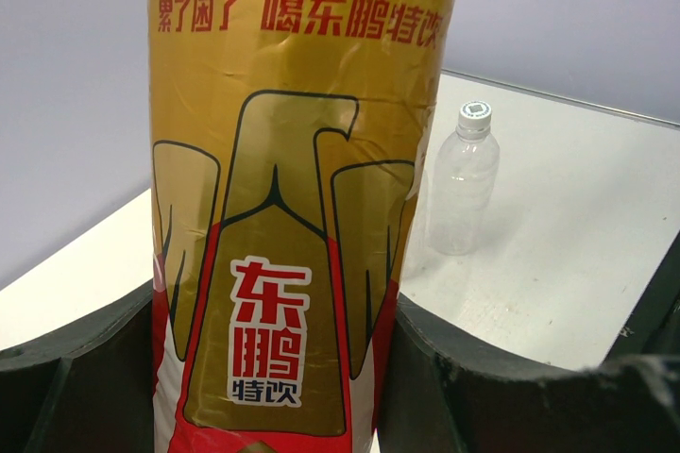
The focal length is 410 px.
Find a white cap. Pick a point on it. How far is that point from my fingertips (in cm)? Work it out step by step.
Where the fingertips would meet: at (272, 278), depth: about 14.9 cm
White cap: at (476, 110), depth: about 39.4 cm
Ahead = object depth - fingertip depth = 39.4 - 14.9 = 24.5 cm
Right of the fingertips: about 18.9 cm
Down from the fingertips: about -13.4 cm
Total distance = sqrt(ahead^2 + right^2 + down^2) = sqrt(24.5^2 + 18.9^2 + (-13.4)^2) = 33.7 cm
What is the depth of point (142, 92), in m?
0.680
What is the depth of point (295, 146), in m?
0.075
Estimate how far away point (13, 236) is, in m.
0.642
